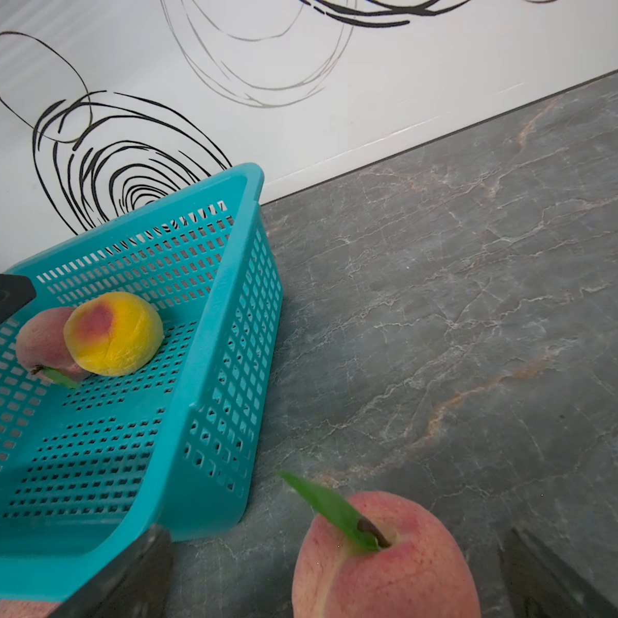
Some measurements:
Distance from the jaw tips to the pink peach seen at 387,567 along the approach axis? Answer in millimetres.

9 millimetres

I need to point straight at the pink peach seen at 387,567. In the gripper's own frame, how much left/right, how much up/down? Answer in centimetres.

1.7 centimetres right; 4.3 centimetres down

